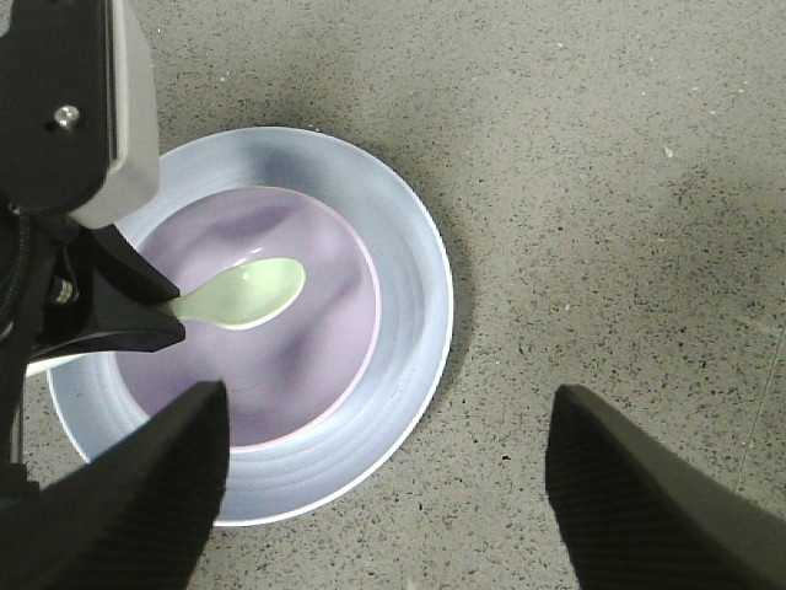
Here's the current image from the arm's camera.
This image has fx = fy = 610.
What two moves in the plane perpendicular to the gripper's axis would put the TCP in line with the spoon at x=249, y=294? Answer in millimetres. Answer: 65 mm left, 39 mm down
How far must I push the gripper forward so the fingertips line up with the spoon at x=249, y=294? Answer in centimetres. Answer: 15.7 cm
